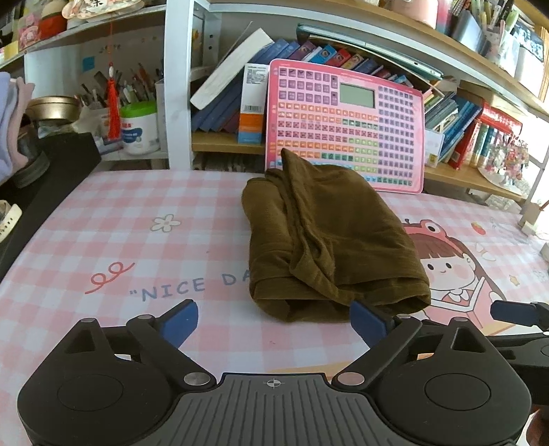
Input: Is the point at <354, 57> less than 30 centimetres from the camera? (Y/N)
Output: N.
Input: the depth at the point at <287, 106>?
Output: Somewhere near 39.2 centimetres.
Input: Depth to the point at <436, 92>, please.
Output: Maybe 45.5 centimetres.
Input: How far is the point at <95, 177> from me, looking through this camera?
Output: I'd estimate 40.0 centimetres.
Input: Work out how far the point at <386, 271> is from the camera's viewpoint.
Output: The camera is 21.1 centimetres from the point at <386, 271>.
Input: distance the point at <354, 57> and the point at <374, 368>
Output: Close to 51.8 centimetres.
